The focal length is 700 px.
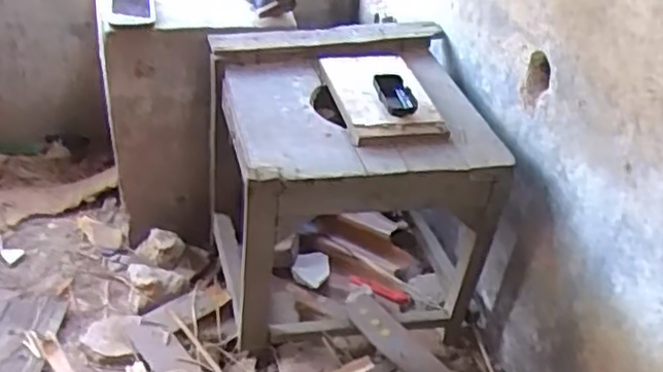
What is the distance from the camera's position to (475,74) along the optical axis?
4.158 ft

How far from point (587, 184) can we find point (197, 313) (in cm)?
72.3

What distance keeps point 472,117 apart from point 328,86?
0.26m

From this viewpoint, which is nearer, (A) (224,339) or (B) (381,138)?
(B) (381,138)

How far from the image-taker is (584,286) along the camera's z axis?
1.06 metres

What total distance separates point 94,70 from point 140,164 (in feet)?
0.75

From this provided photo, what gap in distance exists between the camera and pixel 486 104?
1.27 meters

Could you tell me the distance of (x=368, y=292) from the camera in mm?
1405

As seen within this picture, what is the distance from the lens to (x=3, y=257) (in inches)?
55.90

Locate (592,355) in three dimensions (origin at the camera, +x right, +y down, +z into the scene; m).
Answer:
(0.396, 0.257, 1.065)

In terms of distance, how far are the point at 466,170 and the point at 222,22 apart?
0.60 m

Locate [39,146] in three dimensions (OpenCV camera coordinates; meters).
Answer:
(-0.679, -0.092, 1.635)

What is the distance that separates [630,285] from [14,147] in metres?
1.38

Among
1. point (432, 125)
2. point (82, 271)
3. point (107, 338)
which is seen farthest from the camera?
point (82, 271)

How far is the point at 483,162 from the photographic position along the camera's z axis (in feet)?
3.56

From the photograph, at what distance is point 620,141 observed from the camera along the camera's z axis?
0.96m

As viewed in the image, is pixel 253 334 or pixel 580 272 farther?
pixel 253 334

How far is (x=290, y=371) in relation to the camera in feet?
4.10

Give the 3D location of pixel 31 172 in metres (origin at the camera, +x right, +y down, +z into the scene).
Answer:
(-0.698, -0.032, 1.635)

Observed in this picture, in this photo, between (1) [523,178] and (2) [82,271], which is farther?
(2) [82,271]

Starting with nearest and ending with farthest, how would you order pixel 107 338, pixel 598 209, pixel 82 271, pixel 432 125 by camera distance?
pixel 598 209 → pixel 432 125 → pixel 107 338 → pixel 82 271

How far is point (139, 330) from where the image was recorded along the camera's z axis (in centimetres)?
126.5

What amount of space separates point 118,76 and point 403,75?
575mm
